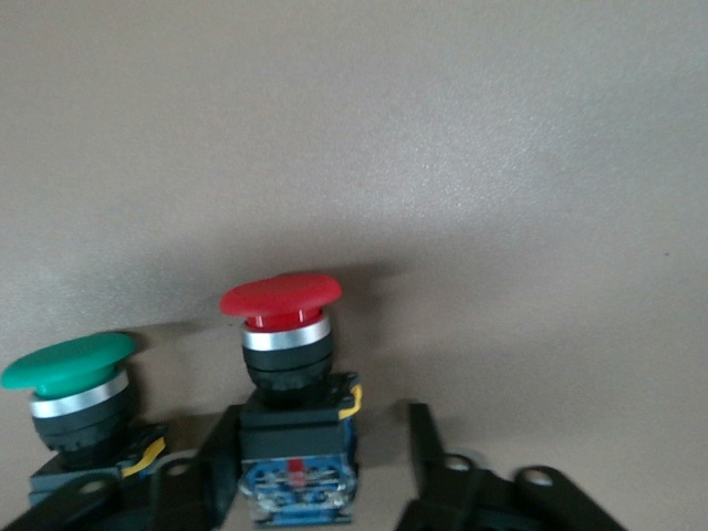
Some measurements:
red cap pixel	(279, 297)
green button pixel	(70, 387)
